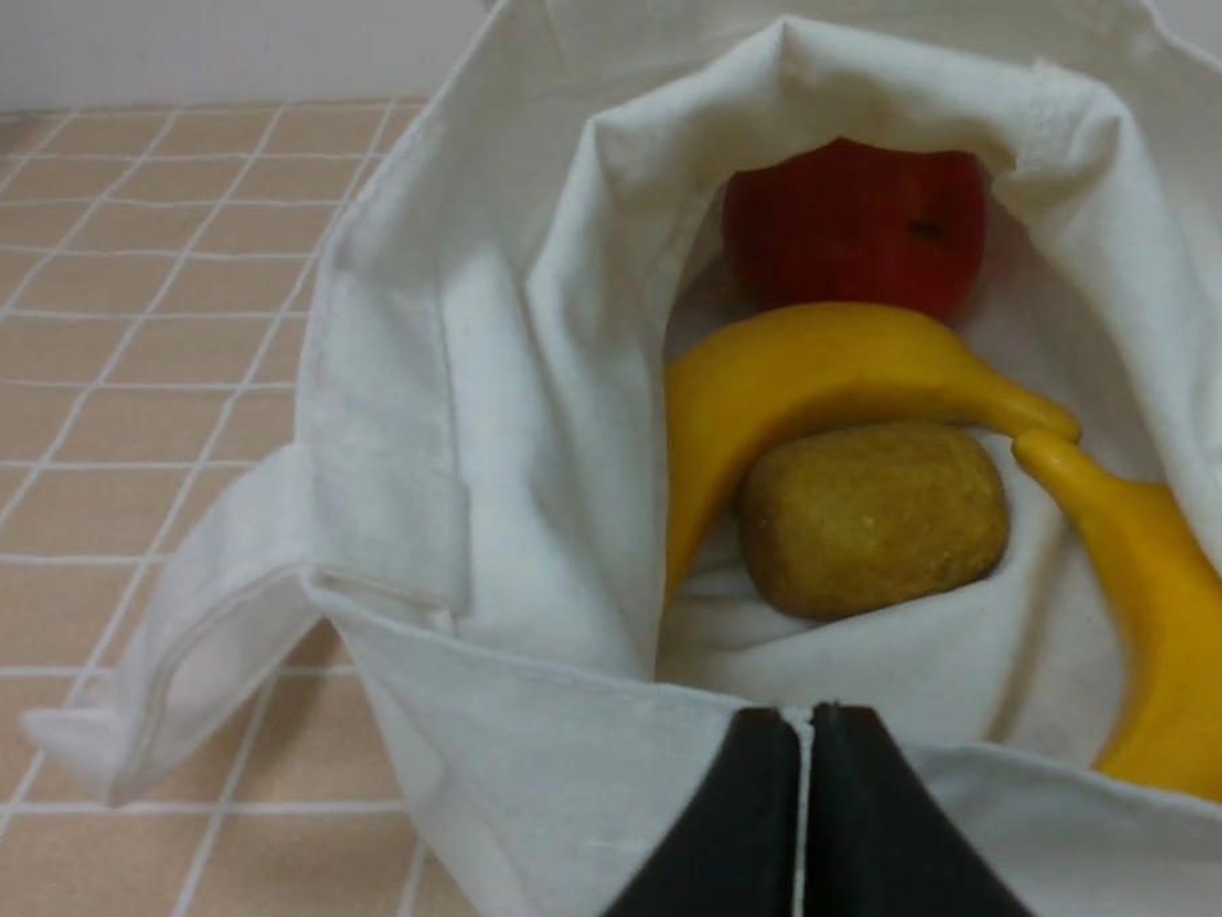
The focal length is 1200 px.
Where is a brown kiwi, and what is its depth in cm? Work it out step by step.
Location: (873, 520)
Endpoints: (739, 550), (1000, 480)
Apparent size = √((1000 − 739)² + (550 − 480)²) = 270 px
Physical size ≈ 6.8 cm
Distance = focal length × physical size / apparent size = 1200 × 6.8 / 270 = 30.2 cm
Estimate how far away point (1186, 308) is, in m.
0.258
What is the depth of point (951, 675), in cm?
29.0
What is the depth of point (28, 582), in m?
0.368
